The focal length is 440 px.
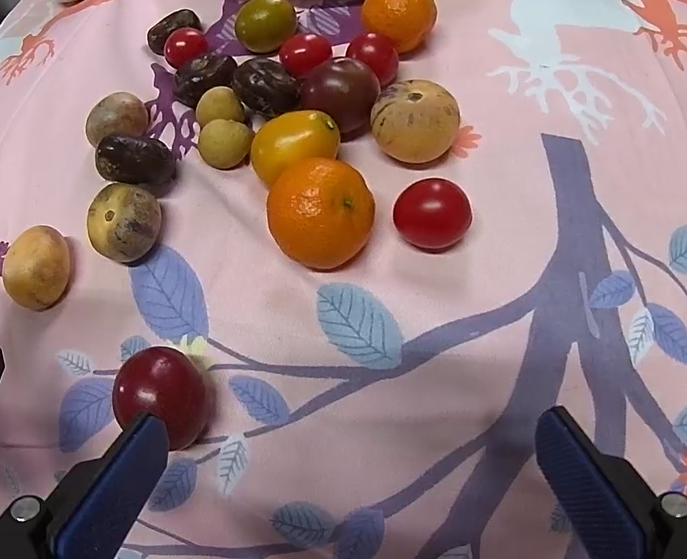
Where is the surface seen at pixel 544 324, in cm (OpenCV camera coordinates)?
(8.4, 1.8, 17.1)

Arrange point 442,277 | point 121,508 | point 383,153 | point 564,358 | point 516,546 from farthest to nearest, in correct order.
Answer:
point 383,153 → point 442,277 → point 564,358 → point 516,546 → point 121,508

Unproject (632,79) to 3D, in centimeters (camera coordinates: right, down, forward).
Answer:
(18.0, -12.7, 21.4)

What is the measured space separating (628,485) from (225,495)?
0.145m

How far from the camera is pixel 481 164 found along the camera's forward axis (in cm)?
20.5

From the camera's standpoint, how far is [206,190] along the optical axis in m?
0.219

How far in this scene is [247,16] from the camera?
240mm

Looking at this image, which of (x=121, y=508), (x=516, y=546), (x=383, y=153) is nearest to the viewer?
(x=121, y=508)

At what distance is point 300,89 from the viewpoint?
21.1cm

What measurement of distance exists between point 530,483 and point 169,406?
13.9 cm

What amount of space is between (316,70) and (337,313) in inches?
4.76

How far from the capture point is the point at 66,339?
0.198 m

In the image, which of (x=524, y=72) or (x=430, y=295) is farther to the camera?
(x=524, y=72)

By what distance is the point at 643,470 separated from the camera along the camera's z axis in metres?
0.136

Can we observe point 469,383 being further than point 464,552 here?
Yes

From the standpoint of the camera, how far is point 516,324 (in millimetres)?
172

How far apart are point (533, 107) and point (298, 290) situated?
0.162m

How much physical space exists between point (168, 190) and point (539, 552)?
247 millimetres

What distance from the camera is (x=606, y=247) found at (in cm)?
18.0

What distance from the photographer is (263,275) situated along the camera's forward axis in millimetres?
197

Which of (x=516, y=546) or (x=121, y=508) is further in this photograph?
(x=516, y=546)

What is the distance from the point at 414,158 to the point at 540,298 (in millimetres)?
85

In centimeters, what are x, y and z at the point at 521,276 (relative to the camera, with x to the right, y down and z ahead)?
(7.7, -0.1, 18.1)
